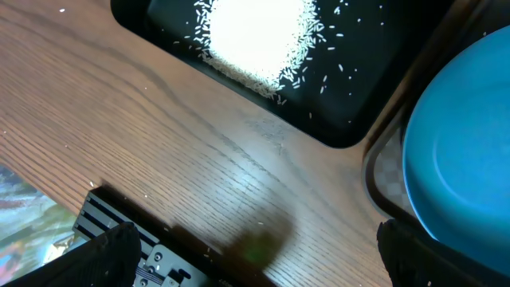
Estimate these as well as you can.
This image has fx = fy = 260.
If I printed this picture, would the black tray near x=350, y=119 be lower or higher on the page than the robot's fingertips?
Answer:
In the picture, the black tray near x=350, y=119 appears higher than the robot's fingertips.
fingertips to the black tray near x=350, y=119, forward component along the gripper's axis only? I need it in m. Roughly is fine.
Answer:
0.17 m or so.
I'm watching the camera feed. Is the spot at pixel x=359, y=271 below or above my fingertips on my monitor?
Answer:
In the camera image, the spot at pixel x=359, y=271 is below the fingertips.
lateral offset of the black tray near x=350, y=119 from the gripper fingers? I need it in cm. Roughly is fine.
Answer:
For the black tray near x=350, y=119: 9 cm to the right.
